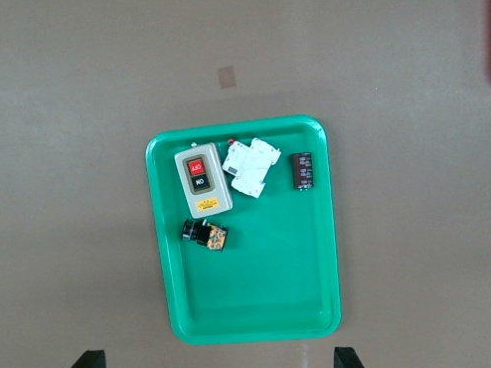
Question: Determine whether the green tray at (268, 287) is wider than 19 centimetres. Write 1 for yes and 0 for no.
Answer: 1

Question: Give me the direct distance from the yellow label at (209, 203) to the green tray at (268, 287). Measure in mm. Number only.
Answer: 170

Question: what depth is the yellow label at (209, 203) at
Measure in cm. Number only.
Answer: 54.6

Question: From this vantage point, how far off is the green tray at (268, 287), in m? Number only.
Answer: 0.607

